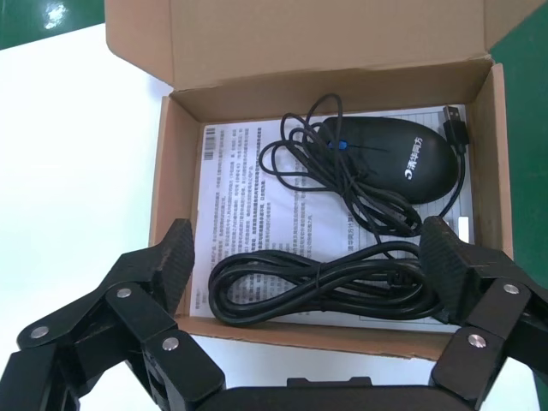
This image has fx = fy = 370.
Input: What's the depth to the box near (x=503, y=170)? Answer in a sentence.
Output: By my estimate, the box near (x=503, y=170) is 215 millimetres from the camera.
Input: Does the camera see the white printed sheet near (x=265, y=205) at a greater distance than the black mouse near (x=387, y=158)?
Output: yes
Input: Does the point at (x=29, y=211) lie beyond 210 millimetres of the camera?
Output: yes
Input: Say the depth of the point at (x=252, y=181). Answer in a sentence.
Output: The camera sees the point at (x=252, y=181) at a depth of 317 millimetres.
